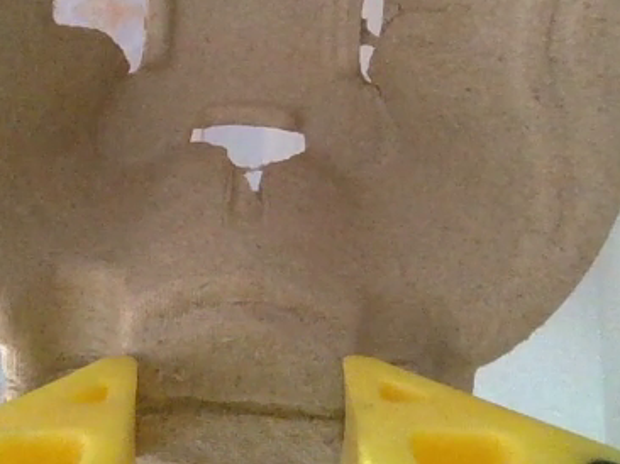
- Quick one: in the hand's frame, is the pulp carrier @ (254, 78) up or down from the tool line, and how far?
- Up by 28 millimeters
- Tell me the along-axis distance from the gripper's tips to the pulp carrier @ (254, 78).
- About 49 millimeters
